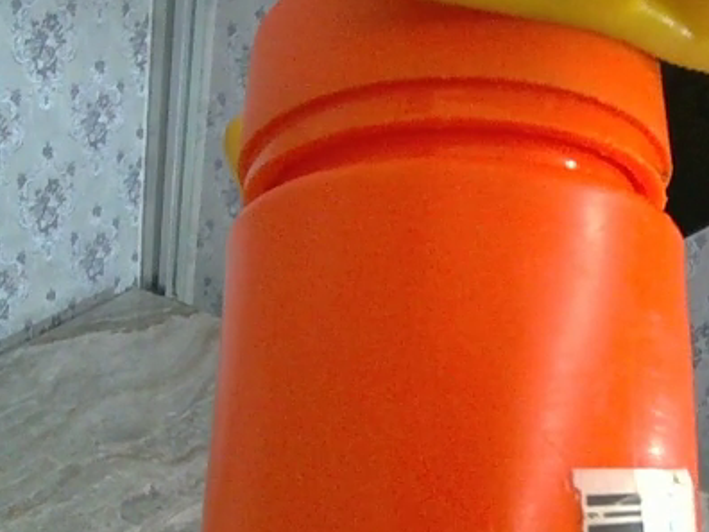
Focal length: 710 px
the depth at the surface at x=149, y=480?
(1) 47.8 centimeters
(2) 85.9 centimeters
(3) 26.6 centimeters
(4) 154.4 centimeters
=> (1)
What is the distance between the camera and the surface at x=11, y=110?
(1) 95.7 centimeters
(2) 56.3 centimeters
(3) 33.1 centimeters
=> (2)
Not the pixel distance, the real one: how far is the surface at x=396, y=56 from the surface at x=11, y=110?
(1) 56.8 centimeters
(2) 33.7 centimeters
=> (1)
